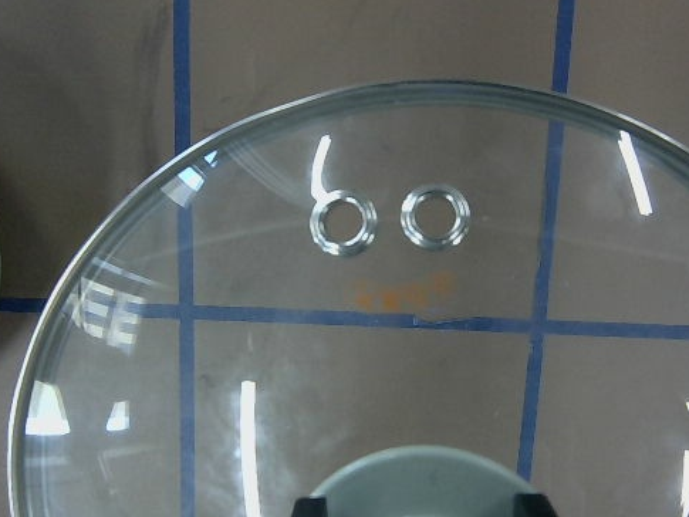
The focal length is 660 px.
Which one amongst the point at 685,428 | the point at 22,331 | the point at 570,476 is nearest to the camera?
the point at 685,428

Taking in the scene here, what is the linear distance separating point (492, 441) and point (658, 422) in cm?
10.6

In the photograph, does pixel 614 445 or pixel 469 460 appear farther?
pixel 614 445

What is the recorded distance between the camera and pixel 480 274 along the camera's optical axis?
1.376ft

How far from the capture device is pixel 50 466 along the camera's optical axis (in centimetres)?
21.5

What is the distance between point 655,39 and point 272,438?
1.110ft

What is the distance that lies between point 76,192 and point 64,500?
0.861 ft

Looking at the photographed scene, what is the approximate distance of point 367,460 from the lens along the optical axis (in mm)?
161

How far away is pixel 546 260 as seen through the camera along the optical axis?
422 millimetres

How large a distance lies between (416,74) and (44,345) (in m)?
0.289

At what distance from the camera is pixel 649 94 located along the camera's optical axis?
41.0 centimetres

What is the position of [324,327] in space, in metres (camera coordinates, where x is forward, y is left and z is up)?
(0.418, 0.013, -0.044)

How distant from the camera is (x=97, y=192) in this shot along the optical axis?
435 mm

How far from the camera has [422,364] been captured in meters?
0.433

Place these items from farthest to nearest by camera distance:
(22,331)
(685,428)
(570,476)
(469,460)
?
(22,331) → (570,476) → (685,428) → (469,460)

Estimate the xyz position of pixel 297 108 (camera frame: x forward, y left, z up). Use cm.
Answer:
(22.2, 1.6, 5.0)

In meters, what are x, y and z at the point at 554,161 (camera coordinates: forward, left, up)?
(0.428, -0.138, 0.064)

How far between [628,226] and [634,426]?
130 millimetres

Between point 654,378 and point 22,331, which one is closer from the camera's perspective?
point 654,378

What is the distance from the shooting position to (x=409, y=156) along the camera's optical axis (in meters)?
0.346

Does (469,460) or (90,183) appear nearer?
(469,460)

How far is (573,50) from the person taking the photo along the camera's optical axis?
1.338ft

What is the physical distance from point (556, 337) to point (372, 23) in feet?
0.766
